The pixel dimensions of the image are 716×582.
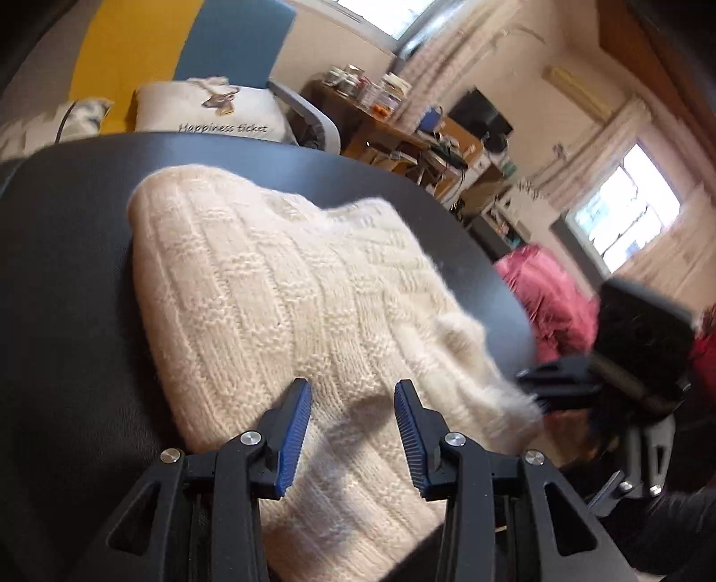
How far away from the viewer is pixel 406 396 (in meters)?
0.114

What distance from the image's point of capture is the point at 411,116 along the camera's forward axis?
1494 millimetres

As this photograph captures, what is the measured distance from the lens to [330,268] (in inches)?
6.16

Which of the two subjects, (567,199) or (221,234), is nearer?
(221,234)

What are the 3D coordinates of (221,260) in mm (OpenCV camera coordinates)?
(-62, -23, 115)

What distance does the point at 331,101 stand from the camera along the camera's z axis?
1238 millimetres

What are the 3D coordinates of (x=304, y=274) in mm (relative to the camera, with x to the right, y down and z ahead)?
(-26, -18, 140)

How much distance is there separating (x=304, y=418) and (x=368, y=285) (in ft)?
0.305

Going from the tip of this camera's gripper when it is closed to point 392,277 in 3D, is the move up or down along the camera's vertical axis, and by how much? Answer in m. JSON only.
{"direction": "up", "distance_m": 0.057}

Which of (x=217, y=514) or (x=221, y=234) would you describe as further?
(x=221, y=234)

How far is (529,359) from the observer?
44.7 cm

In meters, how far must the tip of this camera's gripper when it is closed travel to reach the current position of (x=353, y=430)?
0.029

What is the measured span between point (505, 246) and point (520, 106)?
1796mm

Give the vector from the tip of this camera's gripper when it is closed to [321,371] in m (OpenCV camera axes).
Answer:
(-0.017, -0.003, 0.006)

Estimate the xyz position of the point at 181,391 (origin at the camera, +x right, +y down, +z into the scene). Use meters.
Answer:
(-0.078, 0.037, 0.101)

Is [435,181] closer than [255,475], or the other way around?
[255,475]

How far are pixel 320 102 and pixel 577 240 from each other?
281.4 centimetres

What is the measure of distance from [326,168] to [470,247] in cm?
37.4

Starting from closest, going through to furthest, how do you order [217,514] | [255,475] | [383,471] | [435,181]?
[217,514], [255,475], [383,471], [435,181]

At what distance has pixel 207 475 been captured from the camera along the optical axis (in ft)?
0.214

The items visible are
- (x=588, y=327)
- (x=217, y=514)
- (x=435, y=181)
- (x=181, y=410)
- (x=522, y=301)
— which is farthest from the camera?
(x=435, y=181)

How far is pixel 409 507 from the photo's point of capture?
120mm

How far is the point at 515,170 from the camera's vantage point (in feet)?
8.098

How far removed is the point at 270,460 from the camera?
75mm

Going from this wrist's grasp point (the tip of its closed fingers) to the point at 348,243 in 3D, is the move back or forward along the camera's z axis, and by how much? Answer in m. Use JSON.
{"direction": "forward", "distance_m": 0.051}

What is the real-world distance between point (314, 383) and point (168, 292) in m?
0.084

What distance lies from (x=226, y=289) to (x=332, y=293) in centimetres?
5.8
